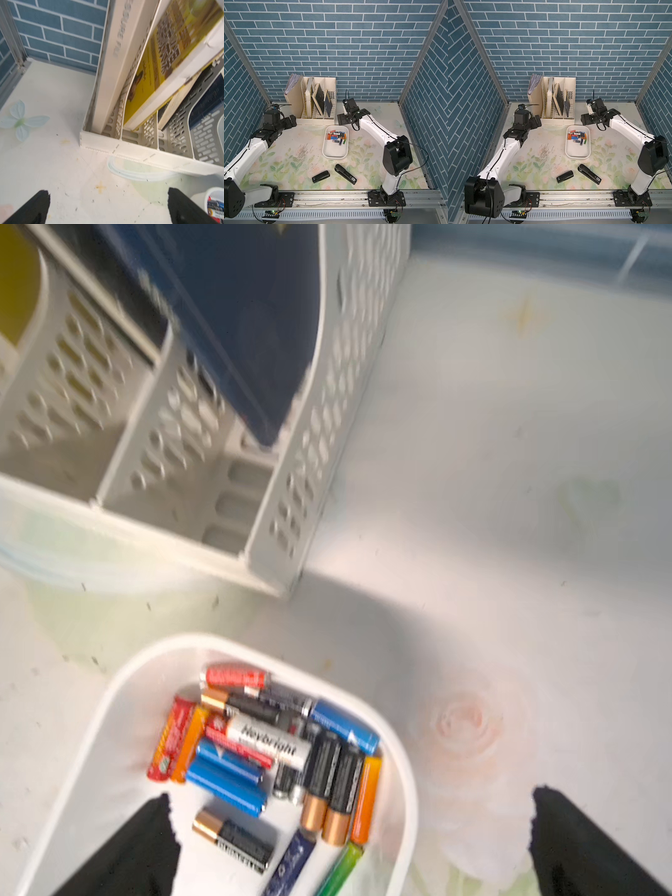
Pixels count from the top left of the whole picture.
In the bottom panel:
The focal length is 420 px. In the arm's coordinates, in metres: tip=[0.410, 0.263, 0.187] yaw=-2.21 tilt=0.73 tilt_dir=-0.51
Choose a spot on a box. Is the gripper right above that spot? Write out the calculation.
Box: at (123, 753)
Going straight down, the gripper lands at: (371, 733)
Error right in the image ≈ -0.142 m
Error up in the image ≈ -0.012 m
Image right, in the arm's axes = (cos(yaw), sin(yaw)) = (cos(-2.21), sin(-2.21)) = (-0.597, -0.803)
Image up, in the arm's axes = (-sin(yaw), cos(yaw)) = (0.803, -0.597)
Move = error right × image right + error up × image up = -0.142 × (-0.597, -0.803) + (-0.012) × (0.803, -0.597) = (0.075, 0.121) m
Goal = tip + move = (0.410, 0.263) + (0.075, 0.121) = (0.485, 0.384) m
Length of the move = √(0.075² + 0.121²) = 0.142 m
Lined up (within 0.02 m)? 0.142 ≥ 0.02, so no
